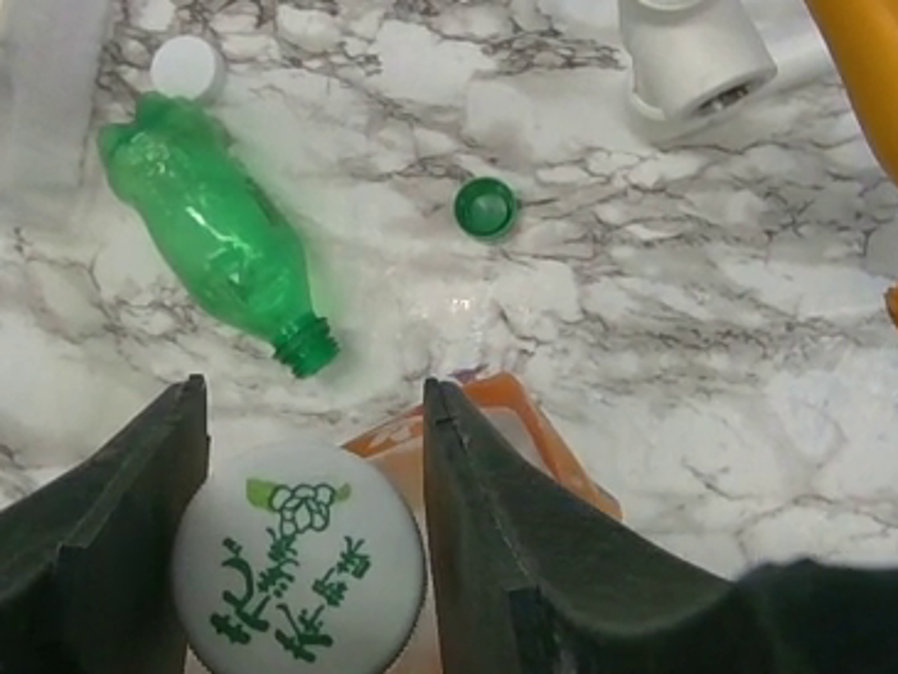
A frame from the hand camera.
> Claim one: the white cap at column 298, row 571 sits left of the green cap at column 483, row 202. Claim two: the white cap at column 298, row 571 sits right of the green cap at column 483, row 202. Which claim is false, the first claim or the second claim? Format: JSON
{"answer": "the second claim"}
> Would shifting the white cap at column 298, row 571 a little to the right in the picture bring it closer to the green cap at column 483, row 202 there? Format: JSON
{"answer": "yes"}
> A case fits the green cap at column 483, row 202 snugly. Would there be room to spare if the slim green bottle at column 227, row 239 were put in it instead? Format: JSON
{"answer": "no"}
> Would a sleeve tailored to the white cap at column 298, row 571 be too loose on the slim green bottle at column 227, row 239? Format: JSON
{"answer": "no"}
